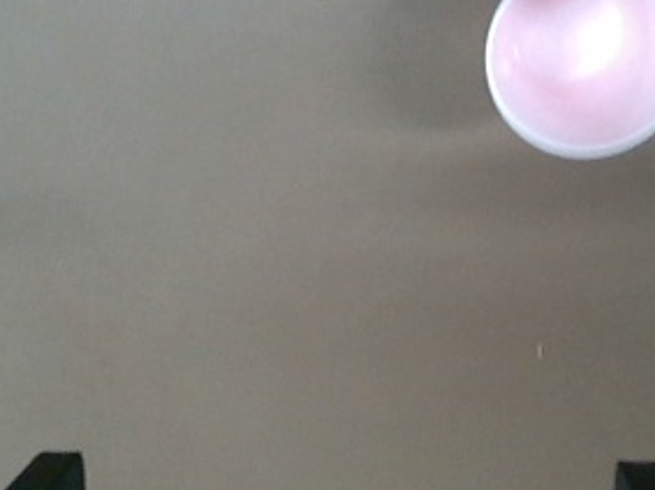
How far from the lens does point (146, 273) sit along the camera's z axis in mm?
468

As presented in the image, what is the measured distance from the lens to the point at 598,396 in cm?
46.4

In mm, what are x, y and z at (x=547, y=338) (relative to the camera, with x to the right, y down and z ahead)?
(113, 48, 455)

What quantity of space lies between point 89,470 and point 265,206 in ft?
0.614

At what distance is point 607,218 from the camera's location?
1.406 feet

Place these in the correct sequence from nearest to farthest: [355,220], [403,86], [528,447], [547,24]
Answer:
1. [547,24]
2. [403,86]
3. [355,220]
4. [528,447]

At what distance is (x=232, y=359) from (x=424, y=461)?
0.117 meters

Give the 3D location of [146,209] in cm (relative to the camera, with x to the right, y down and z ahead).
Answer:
(-8.9, -1.9, 45.5)

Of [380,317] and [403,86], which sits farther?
[380,317]

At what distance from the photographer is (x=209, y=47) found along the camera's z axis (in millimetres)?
421

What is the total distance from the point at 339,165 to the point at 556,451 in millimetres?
194

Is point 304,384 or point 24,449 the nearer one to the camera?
point 304,384

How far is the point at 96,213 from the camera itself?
0.459m

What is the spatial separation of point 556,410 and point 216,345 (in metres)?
0.181

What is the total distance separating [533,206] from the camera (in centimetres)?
43.1

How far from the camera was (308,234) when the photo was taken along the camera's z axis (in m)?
0.450

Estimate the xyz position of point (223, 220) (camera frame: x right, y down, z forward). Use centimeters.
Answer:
(-5.1, -1.3, 45.3)

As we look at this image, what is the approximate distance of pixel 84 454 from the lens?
1.684ft

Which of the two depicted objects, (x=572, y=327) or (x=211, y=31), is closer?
(x=211, y=31)

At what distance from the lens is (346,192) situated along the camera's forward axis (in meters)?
0.439

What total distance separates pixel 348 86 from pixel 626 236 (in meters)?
0.154

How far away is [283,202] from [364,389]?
11.0 centimetres

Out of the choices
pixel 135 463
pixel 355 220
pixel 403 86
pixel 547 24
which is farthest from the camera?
pixel 135 463
